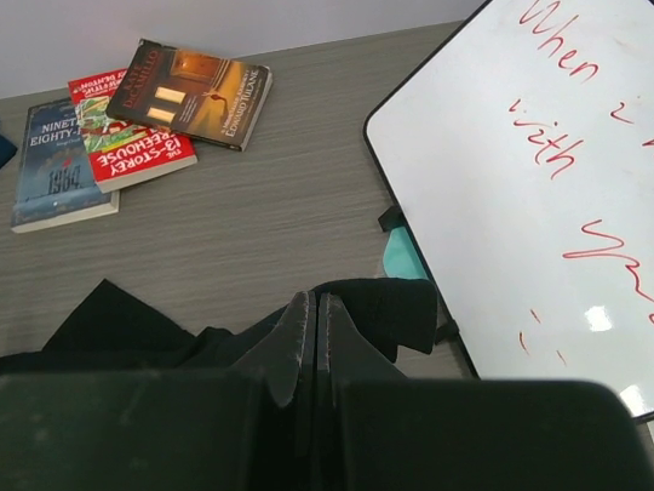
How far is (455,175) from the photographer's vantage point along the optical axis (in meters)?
0.493

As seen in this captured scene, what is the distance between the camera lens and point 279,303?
540mm

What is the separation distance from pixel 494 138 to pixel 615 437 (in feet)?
1.557

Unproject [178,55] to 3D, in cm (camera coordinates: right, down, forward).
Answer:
(-21.0, -27.0, 67.0)

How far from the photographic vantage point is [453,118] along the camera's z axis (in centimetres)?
50.5

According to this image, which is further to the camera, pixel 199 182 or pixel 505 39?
pixel 199 182

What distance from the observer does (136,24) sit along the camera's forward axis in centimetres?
65.0

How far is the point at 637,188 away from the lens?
0.376 m

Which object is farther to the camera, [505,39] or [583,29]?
[505,39]

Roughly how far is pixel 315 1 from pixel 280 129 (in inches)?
7.07

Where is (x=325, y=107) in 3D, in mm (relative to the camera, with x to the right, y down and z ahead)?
(-3, -189, 651)

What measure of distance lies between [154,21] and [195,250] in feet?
1.081

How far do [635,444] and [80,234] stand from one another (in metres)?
0.679

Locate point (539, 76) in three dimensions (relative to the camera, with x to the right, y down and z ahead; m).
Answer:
(0.200, -0.159, 0.444)

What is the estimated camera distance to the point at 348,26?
2.237 ft

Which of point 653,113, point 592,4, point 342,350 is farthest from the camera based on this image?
point 592,4

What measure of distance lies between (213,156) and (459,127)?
1.070ft

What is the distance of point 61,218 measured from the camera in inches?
24.32

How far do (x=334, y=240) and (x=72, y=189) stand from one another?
1.182 ft

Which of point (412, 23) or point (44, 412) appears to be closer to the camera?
point (44, 412)

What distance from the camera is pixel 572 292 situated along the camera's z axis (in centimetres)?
40.0

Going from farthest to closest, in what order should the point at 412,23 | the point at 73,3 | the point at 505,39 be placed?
the point at 412,23 → the point at 73,3 → the point at 505,39

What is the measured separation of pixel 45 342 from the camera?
559mm
